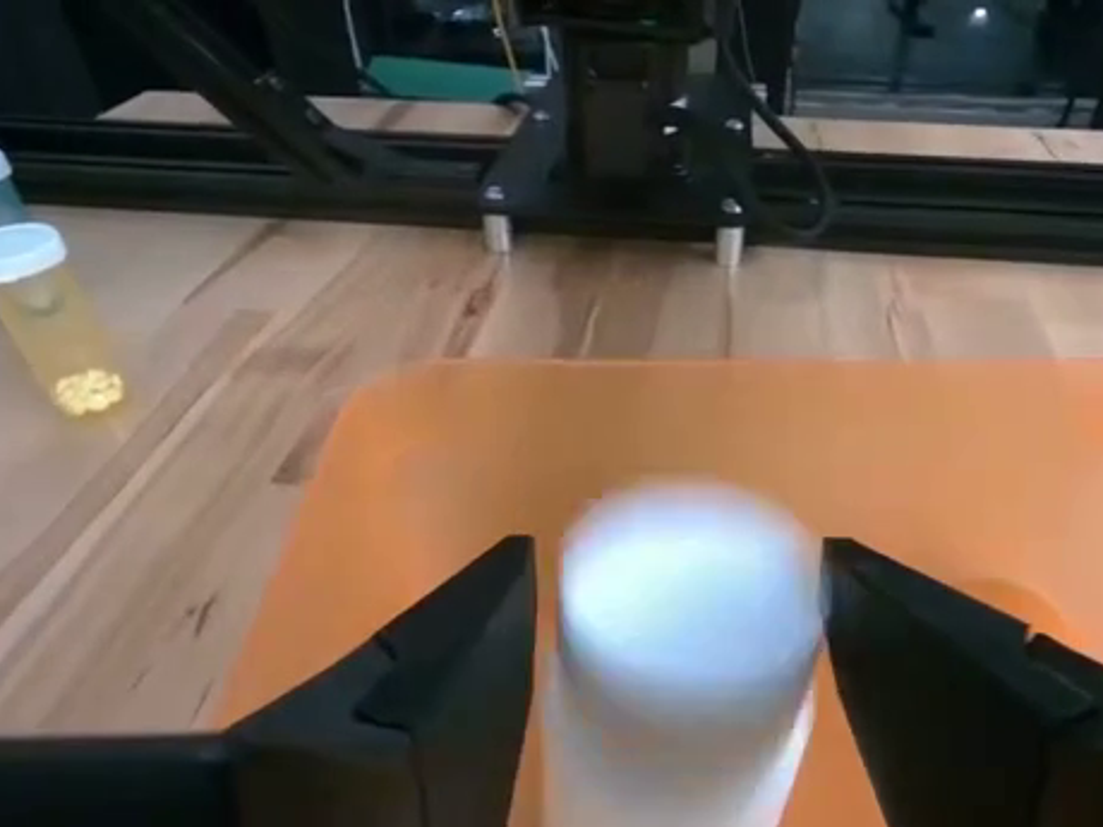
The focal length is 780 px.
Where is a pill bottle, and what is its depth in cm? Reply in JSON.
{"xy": [679, 629], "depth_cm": 9.7}
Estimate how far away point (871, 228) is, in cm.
36.1
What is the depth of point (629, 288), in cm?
33.6
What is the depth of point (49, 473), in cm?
24.5
